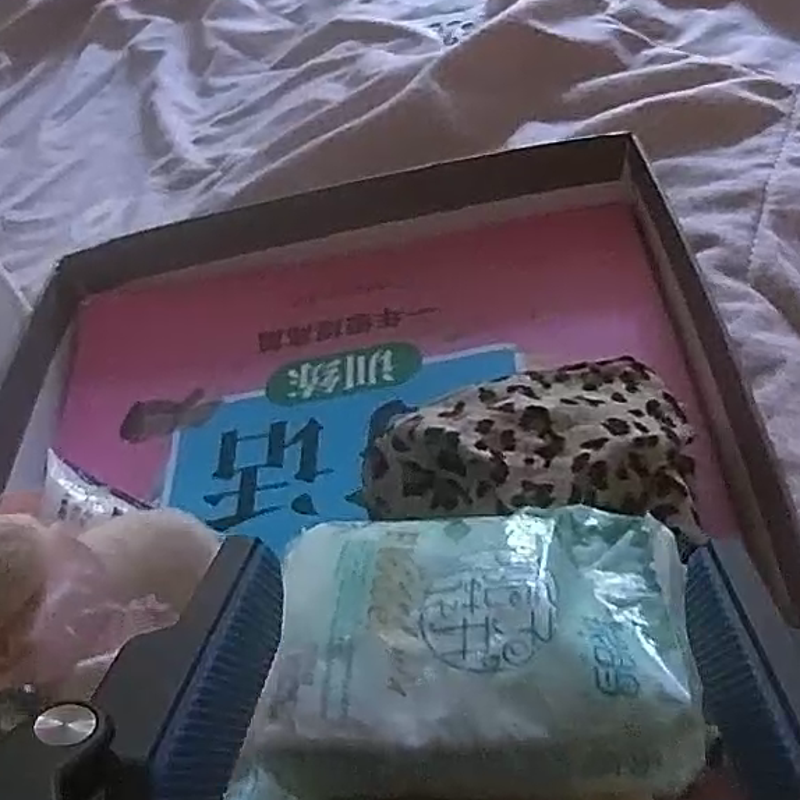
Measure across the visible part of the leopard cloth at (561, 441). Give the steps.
Real span: about 7.2 cm
Edge pixels: (382, 430), (690, 450)
Apparent span = sqrt((690 - 382)^2 + (450 - 430)^2) = 309 px
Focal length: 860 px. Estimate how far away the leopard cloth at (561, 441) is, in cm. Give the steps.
Depth = focal length * real span / apparent span = 860 * 7.2 / 309 = 20.0 cm
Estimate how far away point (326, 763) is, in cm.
12.9
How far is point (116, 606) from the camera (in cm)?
13.9
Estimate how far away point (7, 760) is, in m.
0.07
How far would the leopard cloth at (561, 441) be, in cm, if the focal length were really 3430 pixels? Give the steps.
Depth = focal length * real span / apparent span = 3430 * 7.2 / 309 = 79.9 cm
